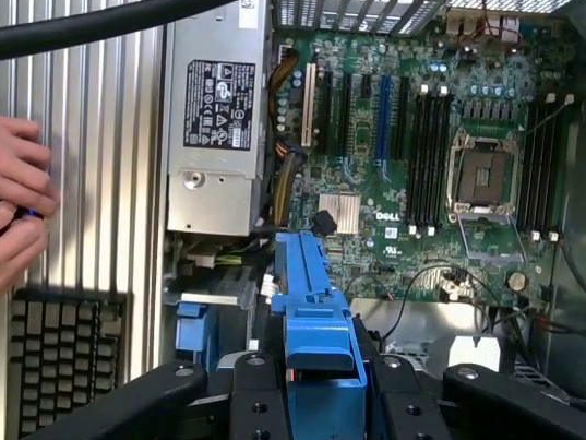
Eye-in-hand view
1. i need the depth for the point at (360, 42)
Use inches. Return JSON.
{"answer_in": 18.1}
2. Guess how far the point at (216, 343) is from the lens. Use inches. Return JSON.
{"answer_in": 16.4}
3. From the camera, how far is the point at (184, 375), in inches? Return JSON.
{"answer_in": 4.0}
4. What is the depth value of the point at (506, 82), in inches? Return JSON.
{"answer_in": 18.5}
